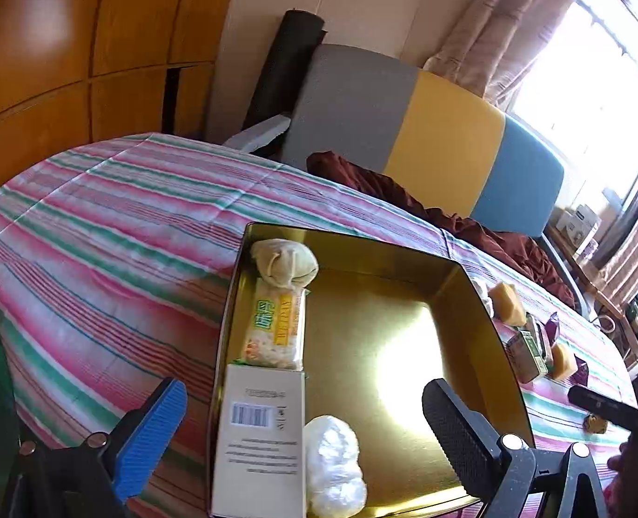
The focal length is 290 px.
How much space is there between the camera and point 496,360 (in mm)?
251

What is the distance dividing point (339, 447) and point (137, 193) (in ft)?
1.420

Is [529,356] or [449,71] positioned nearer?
[529,356]

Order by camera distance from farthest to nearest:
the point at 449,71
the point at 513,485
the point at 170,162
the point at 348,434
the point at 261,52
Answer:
the point at 261,52
the point at 449,71
the point at 170,162
the point at 348,434
the point at 513,485

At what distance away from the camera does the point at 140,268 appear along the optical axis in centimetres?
26.8

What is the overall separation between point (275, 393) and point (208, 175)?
0.416 meters

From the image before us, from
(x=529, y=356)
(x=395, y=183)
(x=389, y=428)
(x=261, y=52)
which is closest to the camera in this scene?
(x=389, y=428)

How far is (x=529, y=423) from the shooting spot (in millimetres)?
180

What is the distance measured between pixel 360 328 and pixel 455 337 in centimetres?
13.1

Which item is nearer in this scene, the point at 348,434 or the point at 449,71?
the point at 348,434

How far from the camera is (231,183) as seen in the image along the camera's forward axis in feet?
1.480

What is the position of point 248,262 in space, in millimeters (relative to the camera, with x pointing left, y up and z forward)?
(70, -3, 280)

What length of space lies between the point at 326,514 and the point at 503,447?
0.119 metres

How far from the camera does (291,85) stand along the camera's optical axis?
0.959m

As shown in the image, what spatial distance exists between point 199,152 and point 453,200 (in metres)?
0.878

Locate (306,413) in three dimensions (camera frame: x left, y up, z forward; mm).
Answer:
(9, -122, 203)

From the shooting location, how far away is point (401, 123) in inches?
35.89

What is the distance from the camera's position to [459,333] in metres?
0.318

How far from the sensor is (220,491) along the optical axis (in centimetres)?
10.3

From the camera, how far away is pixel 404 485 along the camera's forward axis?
6.68 inches

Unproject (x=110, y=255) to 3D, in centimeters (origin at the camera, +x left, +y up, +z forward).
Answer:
(24.0, 1.2, 26.8)

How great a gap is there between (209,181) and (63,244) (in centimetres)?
25.7

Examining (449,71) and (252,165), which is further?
(449,71)
